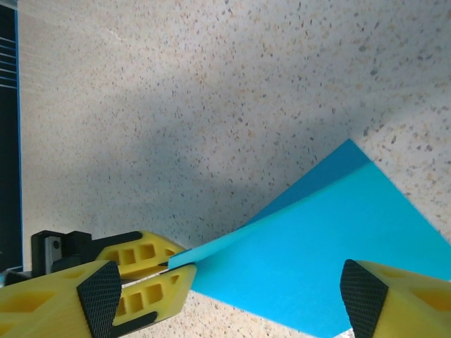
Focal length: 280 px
Distance from the claw tips to the paper @ 331,239 is estimated at 10.4 cm.
